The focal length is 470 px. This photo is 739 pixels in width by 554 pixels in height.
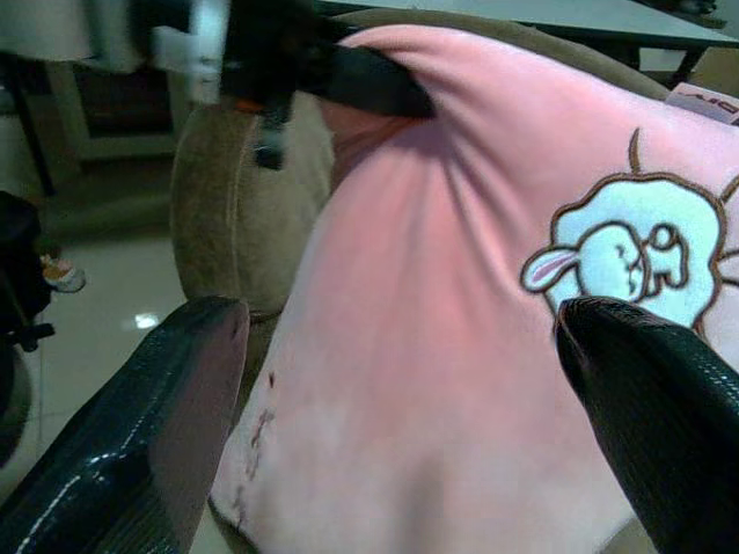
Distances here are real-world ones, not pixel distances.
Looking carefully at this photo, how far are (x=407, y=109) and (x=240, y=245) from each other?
13.86 inches

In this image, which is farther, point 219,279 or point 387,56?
point 219,279

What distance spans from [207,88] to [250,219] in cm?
34.3

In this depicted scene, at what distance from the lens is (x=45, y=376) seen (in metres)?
0.924

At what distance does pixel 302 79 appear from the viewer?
256mm

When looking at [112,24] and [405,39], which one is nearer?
[112,24]

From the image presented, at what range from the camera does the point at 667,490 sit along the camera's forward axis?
0.073 metres

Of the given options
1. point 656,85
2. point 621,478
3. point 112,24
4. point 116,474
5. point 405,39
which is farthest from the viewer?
point 656,85

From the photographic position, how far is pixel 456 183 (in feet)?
0.873

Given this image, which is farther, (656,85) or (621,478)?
(656,85)

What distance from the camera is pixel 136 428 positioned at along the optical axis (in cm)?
6.1

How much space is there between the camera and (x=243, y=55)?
23.4cm

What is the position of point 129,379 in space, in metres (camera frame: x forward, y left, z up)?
(0.067, 0.034, -0.015)

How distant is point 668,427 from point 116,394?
0.081 metres

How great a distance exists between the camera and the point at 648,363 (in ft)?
0.239

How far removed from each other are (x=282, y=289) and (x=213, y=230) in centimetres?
13.1

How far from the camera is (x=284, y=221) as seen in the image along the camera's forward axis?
24.01 inches

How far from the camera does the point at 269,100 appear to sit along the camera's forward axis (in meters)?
0.253

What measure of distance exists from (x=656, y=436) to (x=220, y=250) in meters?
0.541

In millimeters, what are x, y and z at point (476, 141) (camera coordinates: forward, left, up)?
(252, -57, 73)

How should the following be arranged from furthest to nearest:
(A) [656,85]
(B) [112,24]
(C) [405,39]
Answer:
(A) [656,85] → (C) [405,39] → (B) [112,24]

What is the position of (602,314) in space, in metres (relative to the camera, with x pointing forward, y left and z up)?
(0.086, -0.043, -0.007)

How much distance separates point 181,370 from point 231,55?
0.675 feet
